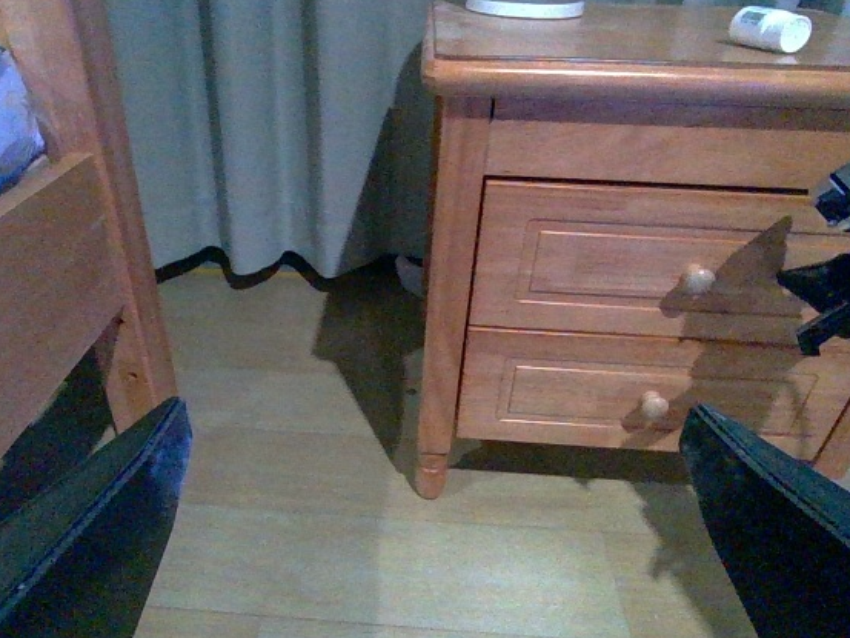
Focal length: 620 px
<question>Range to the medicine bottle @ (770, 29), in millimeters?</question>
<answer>~461 mm</answer>
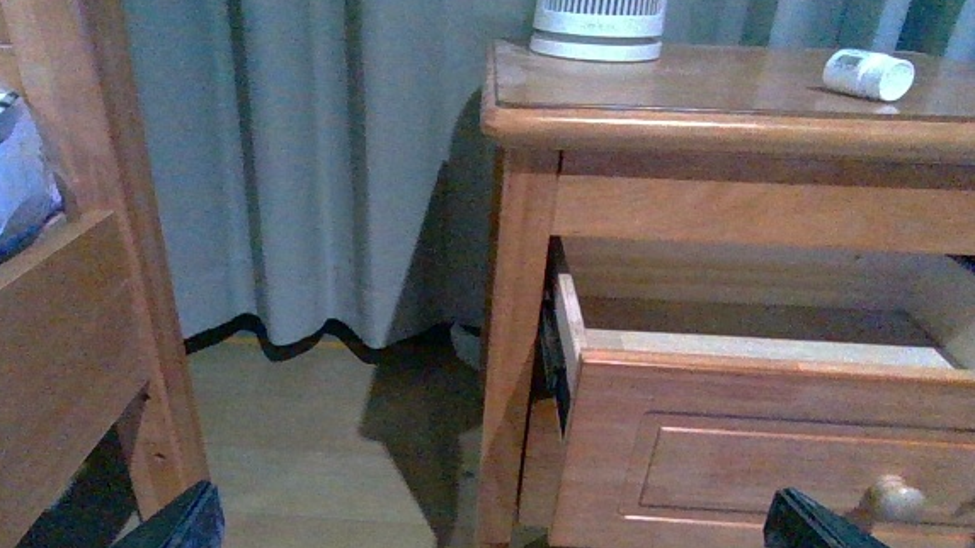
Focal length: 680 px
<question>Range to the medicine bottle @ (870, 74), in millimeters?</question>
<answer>~457 mm</answer>
